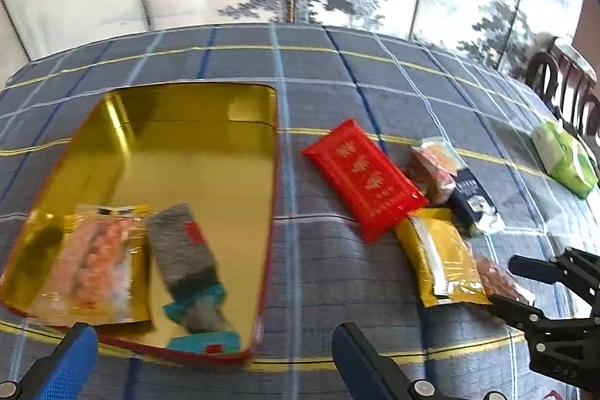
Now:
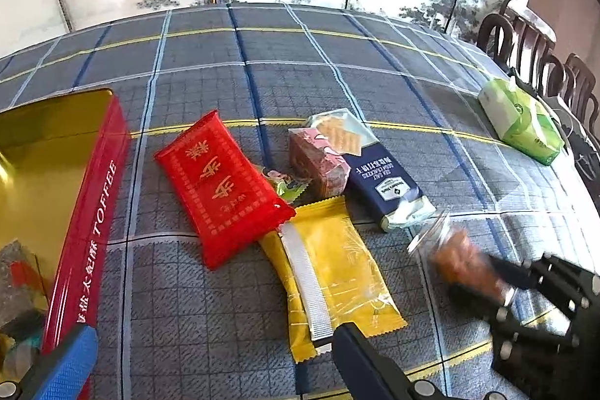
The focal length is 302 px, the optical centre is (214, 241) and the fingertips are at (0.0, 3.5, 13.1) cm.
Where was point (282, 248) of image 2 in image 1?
[416, 234]
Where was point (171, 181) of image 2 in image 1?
[324, 173]
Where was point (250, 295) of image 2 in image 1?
[390, 268]
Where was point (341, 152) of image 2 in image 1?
[446, 170]
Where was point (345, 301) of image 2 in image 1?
[458, 277]
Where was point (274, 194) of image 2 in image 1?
[412, 192]
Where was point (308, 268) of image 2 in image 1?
[433, 252]
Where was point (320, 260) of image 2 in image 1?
[439, 247]
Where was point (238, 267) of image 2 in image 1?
[382, 246]
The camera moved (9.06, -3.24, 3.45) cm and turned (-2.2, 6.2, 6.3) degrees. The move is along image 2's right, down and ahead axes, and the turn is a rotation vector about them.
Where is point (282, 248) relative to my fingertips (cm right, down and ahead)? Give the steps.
Match in image 1: (416, 234)
Lens distortion: too large to triangulate
Depth ~ 16.9 cm
Right of the camera = (x - centre x) * depth / focal length = (282 - 214) * 16.9 / 302 = 3.8 cm
Down from the camera = (y - centre y) * depth / focal length = (248 - 241) * 16.9 / 302 = 0.4 cm
Offset = (right, down, depth) - fingertips = (3.8, 0.4, 16.9) - (0.0, 3.5, 13.1) = (3.8, -3.1, 3.8) cm
Between the fingers? no
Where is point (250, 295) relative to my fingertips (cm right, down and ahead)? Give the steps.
Match in image 1: (390, 268)
Lens distortion: too large to triangulate
Depth ~ 17.8 cm
Right of the camera = (x - centre x) * depth / focal length = (250 - 214) * 17.8 / 302 = 2.1 cm
Down from the camera = (y - centre y) * depth / focal length = (295 - 241) * 17.8 / 302 = 3.2 cm
Offset = (right, down, depth) - fingertips = (2.1, 3.2, 17.8) - (0.0, 3.5, 13.1) = (2.1, -0.3, 4.7) cm
Between the fingers? no
